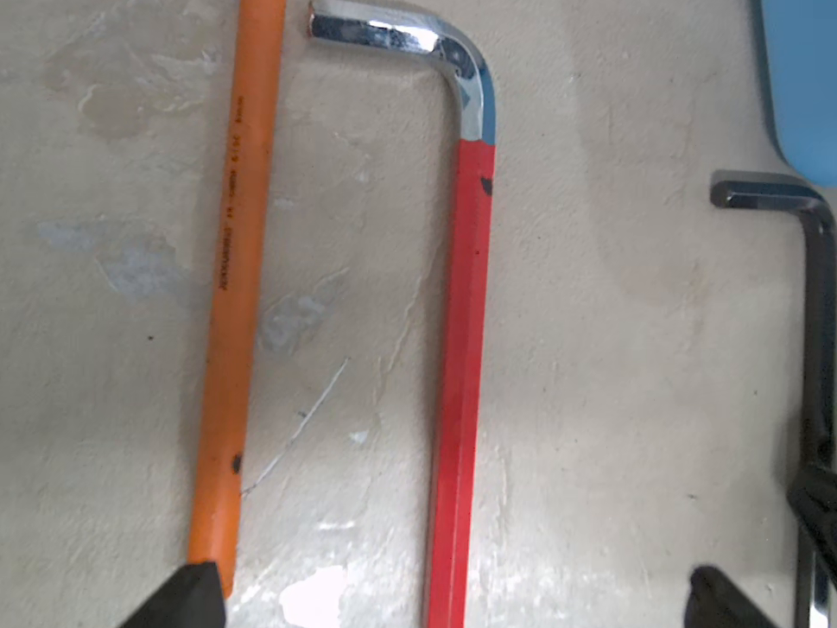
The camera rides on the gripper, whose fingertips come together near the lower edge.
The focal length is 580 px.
Would the jaws have to travel up or down in the wrist-cam image to be aimed directly at the orange-sleeved chrome hex key seen at column 236, row 263?
Answer:
Go up to aim at the orange-sleeved chrome hex key seen at column 236, row 263.
How much further along its pointing direction must the tool tip go to reach the level of the red-sleeved chrome hex key seen at column 345, row 22? Answer in inches. Roughly is fine.
Answer:
4 inches in the pointing direction.
How far across, left or right, is the orange-sleeved chrome hex key seen at column 236, row 263 from the jaws? Answer in inches. Roughly is fine.
Answer:
Best guess: 2 inches to the left.
How should I move — left/right, up/down — so the gripper aims at the red-sleeved chrome hex key seen at column 345, row 22? Answer in inches. Roughly is fine.
Answer:
Slide 1 inch to the left and 3 inches up.
Give the depth of the orange-sleeved chrome hex key seen at column 236, row 263 relative to the camera. Answer in inches. Roughly is fine.
Answer:
Maybe 5 inches.
